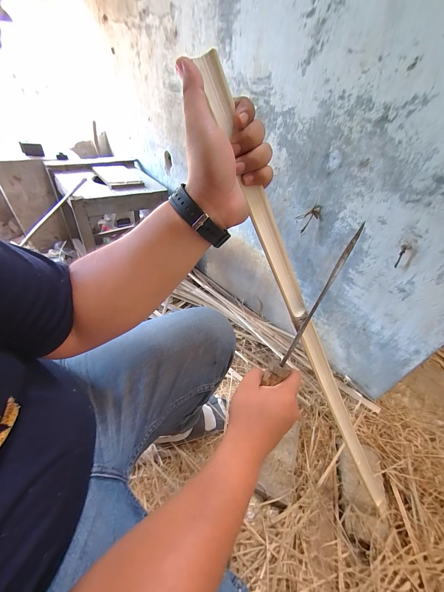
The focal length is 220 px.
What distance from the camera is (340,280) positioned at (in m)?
0.667

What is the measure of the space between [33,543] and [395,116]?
0.805 metres

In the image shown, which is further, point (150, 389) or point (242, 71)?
point (242, 71)

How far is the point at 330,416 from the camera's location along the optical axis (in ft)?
2.349

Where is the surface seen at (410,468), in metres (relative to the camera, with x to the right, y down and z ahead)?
(0.493, 0.452, 0.582)

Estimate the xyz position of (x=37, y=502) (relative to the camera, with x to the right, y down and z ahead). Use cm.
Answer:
(-17.1, 19.1, 20.5)

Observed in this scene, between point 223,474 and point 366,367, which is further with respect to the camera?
point 366,367

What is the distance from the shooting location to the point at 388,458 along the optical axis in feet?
2.019

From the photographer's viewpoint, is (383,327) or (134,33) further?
(134,33)

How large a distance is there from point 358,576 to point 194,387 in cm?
53.0

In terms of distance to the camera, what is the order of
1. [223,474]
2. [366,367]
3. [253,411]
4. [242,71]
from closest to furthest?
[223,474] < [253,411] < [242,71] < [366,367]

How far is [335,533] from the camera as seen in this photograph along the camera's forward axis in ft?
1.648

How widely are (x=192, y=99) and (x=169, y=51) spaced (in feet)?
2.966

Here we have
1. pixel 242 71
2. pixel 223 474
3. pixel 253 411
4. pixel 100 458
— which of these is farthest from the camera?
pixel 242 71

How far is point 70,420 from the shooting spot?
0.266 metres

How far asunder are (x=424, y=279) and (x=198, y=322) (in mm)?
526

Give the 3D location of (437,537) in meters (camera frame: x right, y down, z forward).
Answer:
(0.482, 0.540, 0.498)

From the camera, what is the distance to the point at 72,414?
0.274 m

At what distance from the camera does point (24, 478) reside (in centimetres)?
20.0

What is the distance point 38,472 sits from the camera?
0.211 metres

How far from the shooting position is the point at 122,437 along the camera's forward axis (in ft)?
1.123

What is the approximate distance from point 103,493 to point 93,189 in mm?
1112

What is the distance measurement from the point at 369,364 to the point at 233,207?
724 mm
